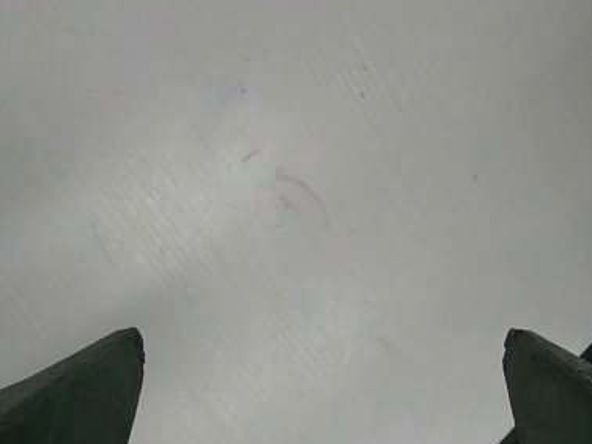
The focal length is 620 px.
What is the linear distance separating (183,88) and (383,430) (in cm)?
24.2

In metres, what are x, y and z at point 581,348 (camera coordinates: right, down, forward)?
(0.222, 0.098, 0.460)

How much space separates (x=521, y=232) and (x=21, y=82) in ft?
1.086

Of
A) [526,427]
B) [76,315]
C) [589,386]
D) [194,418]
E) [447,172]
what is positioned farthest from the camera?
[447,172]

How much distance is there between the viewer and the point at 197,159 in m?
0.349

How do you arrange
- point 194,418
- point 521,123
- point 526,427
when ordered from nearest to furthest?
point 526,427
point 194,418
point 521,123

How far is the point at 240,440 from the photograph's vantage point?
13.87 inches

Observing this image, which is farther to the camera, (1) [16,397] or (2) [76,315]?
(2) [76,315]

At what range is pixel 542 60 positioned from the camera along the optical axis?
450 millimetres

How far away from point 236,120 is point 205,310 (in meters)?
0.109

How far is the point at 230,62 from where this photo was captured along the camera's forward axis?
358 millimetres

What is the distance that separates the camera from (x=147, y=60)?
0.340 meters

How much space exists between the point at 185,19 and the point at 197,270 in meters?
0.137

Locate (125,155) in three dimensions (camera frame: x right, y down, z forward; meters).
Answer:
(-0.090, -0.035, 0.334)

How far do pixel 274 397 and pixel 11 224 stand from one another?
0.561 feet

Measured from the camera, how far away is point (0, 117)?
312 mm

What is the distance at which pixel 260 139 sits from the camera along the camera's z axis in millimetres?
364

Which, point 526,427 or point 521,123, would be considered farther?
point 521,123

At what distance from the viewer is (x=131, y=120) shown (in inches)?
13.22

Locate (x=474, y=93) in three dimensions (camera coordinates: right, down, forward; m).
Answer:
(0.123, -0.087, 0.425)

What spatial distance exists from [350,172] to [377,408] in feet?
0.497

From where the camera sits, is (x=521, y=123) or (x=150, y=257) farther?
(x=521, y=123)

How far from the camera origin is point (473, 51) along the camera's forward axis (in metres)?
0.425
